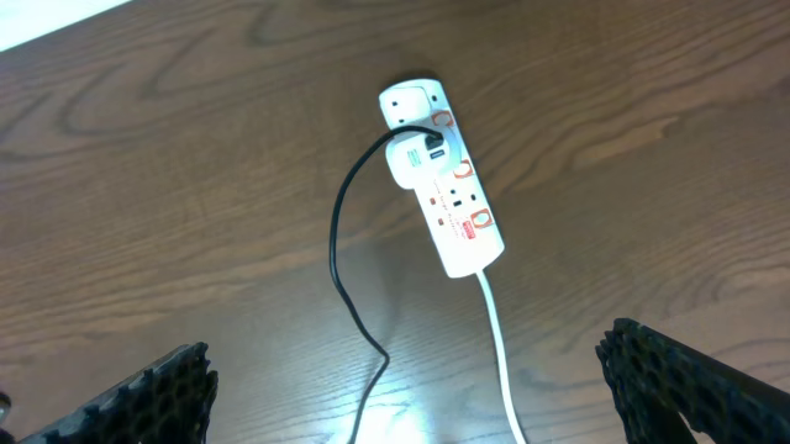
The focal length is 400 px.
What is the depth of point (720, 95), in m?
0.422
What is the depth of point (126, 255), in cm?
45.1
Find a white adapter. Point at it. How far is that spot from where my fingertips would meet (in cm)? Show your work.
Where the fingertips would meet: at (390, 367), depth ≈ 9.5 cm
White adapter: at (432, 167), depth ≈ 37.7 cm
Forward = object depth - fingertip depth = 37.7 - 9.5 = 28.2 cm
Right of the fingertips ≈ 3.9 cm
Down from the fingertips ≈ -8.5 cm
Straight-line distance = sqrt(forward^2 + right^2 + down^2) = sqrt(28.2^2 + 3.9^2 + (-8.5)^2) = 29.7 cm
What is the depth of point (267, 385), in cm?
44.1
